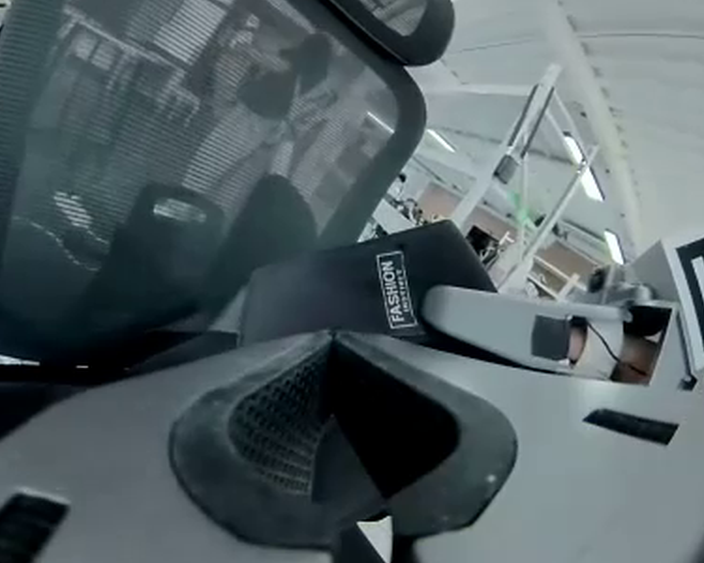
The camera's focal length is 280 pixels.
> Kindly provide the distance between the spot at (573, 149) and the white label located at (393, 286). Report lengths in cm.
165.7 cm
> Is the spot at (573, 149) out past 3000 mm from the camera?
No
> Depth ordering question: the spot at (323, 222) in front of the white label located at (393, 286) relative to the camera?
No
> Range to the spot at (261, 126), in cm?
25.3 cm
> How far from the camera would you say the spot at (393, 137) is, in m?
0.378 m
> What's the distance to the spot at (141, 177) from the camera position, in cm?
20.2 cm
